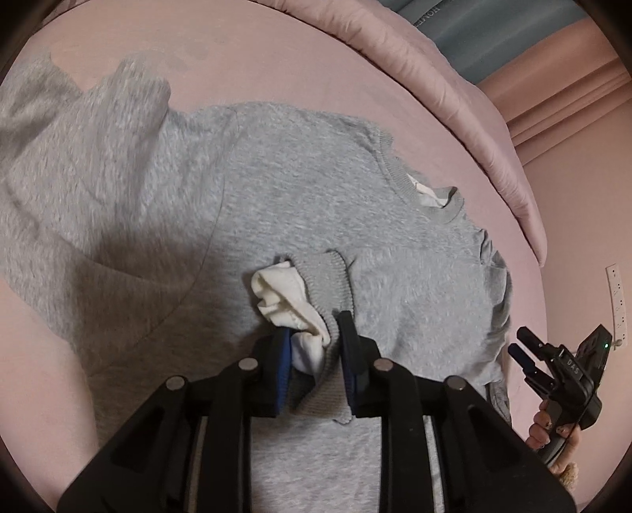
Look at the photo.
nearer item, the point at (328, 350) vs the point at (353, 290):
point at (328, 350)
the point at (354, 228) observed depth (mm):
170
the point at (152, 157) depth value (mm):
109
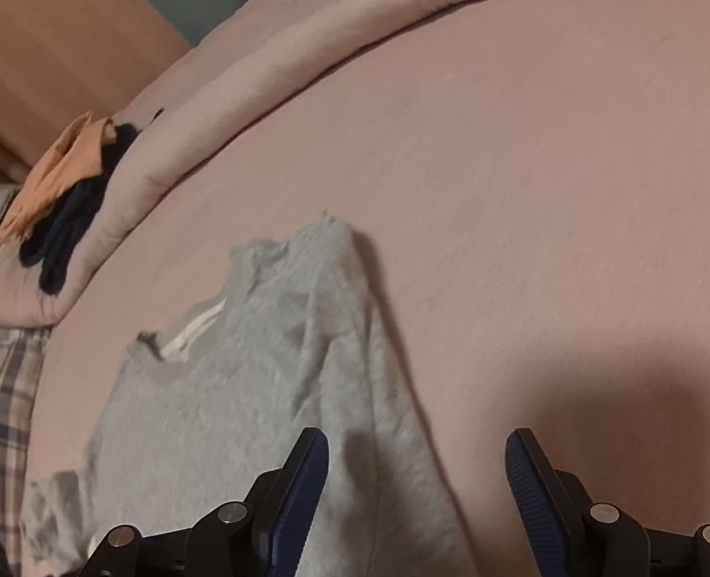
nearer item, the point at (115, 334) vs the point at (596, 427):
point at (596, 427)
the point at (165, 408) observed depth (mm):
270
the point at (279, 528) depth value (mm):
68
